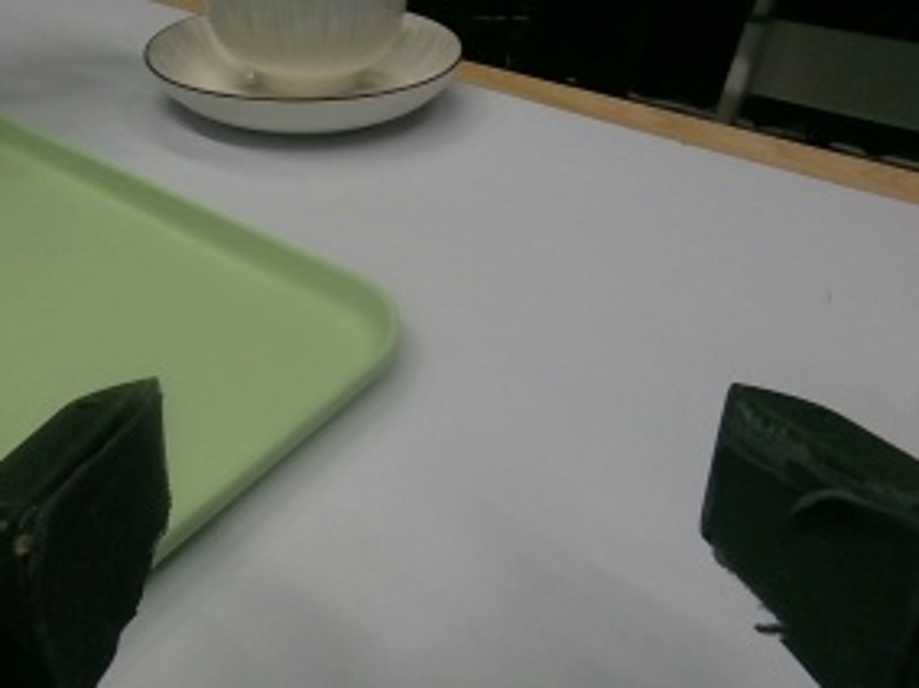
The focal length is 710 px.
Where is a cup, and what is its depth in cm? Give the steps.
Pixel: (306, 40)
Edges: (222, 48), (388, 48)
Size in the image = 388 - 222 = 166 px
Real size ~ 8.9 cm
Depth = focal length * real size / size in the image = 710 * 8.9 / 166 = 38.1 cm
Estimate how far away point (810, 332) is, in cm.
26.2
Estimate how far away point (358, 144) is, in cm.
38.0
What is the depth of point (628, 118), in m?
0.44
